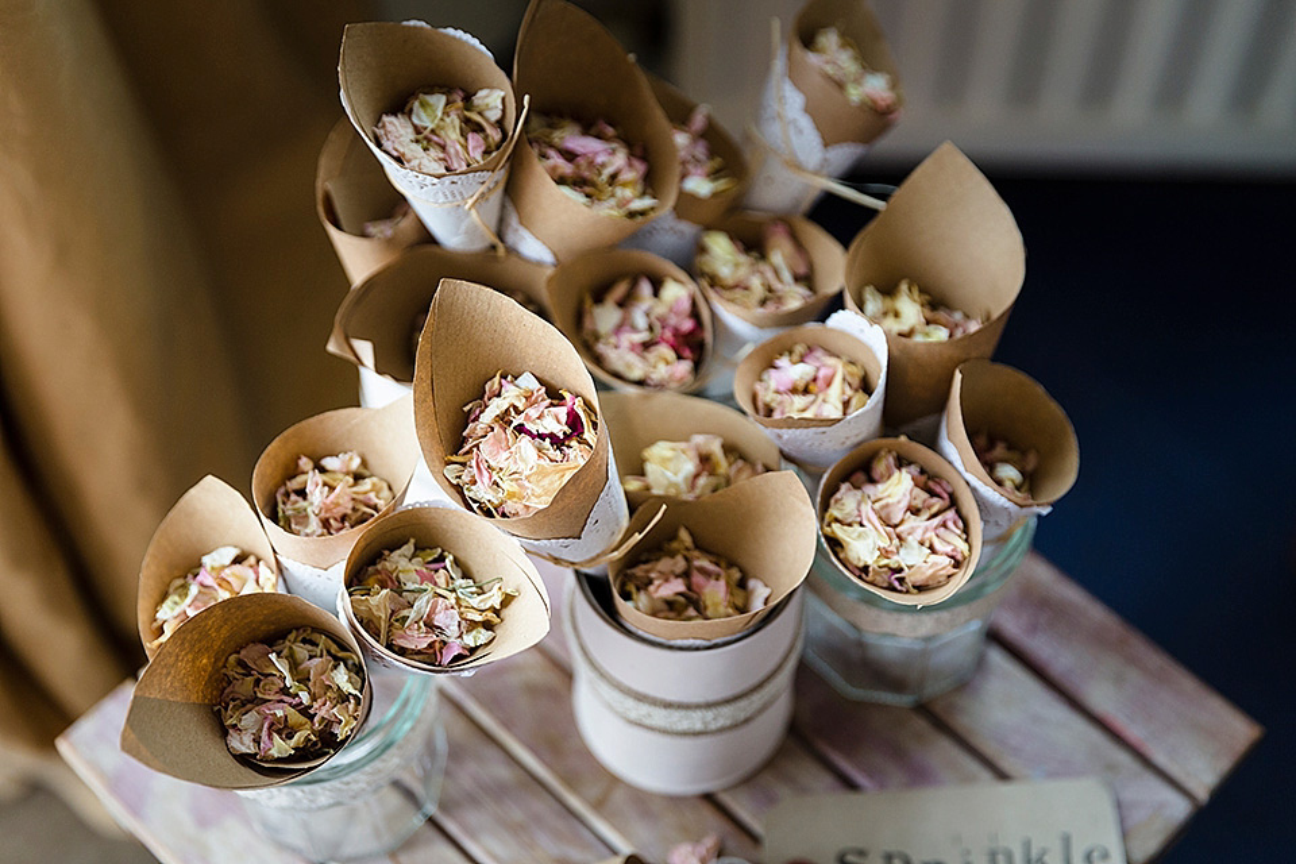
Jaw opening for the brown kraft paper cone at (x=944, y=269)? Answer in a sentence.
The real-world width of the brown kraft paper cone at (x=944, y=269) is close to 6.4 cm.
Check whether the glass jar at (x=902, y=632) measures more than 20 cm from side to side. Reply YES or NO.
NO.
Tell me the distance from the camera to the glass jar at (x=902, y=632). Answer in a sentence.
The camera is separated from the glass jar at (x=902, y=632) by 69.0 cm.
